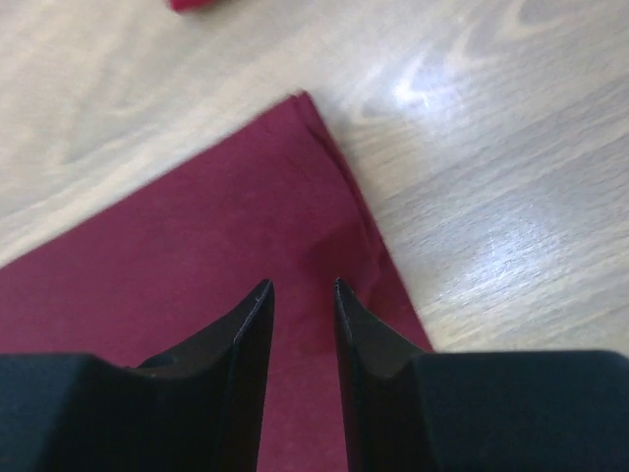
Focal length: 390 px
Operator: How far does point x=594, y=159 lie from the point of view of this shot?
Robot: 6.0 inches
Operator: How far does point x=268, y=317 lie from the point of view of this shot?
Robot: 5.0 inches
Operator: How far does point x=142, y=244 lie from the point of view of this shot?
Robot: 7.3 inches
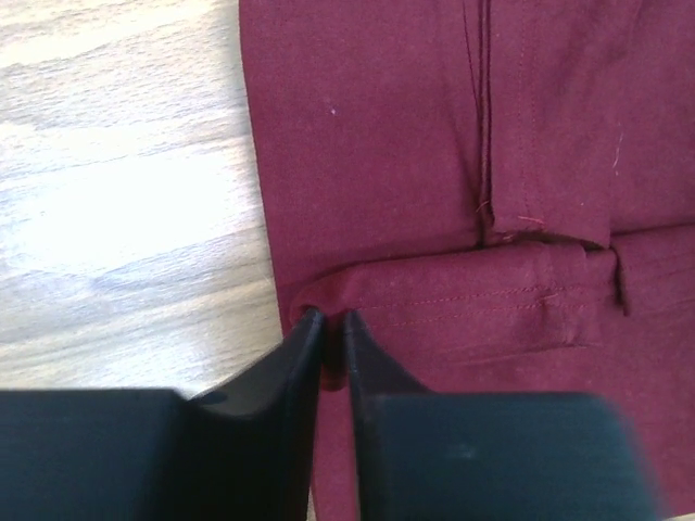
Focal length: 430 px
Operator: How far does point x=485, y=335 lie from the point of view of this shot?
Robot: 6.4 inches
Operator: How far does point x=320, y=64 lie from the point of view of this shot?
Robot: 6.0 inches
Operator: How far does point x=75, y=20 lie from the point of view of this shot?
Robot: 5.7 inches
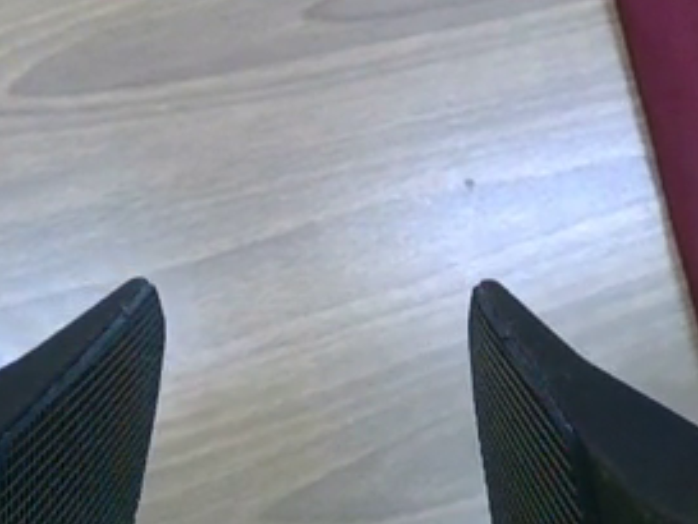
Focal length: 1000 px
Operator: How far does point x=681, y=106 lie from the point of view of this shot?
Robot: 13.3 inches
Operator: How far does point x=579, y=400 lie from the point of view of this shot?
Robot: 3.9 inches
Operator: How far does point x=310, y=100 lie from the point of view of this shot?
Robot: 12.6 inches
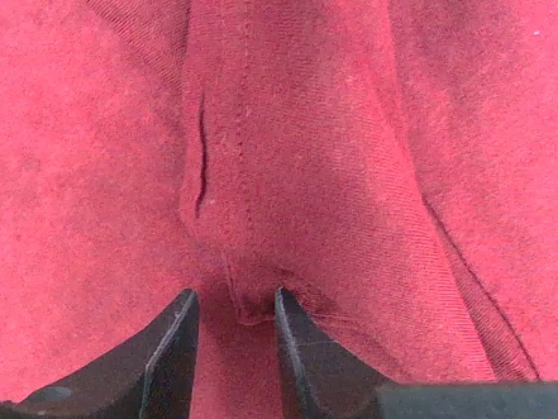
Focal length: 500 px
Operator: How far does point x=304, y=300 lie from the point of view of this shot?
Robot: 5.6 inches
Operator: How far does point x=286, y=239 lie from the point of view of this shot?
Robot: 5.4 inches
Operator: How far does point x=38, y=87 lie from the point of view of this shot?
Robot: 6.1 inches
